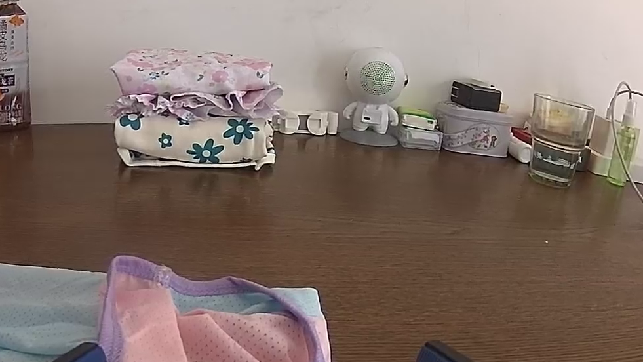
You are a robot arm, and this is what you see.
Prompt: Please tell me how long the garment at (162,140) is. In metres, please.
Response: 0.163m

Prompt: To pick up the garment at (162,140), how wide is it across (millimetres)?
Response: 46mm

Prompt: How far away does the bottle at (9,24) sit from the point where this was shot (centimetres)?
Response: 58.8cm

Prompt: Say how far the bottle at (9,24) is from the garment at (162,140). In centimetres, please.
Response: 33.8cm

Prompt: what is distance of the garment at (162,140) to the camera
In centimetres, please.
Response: 49.4cm

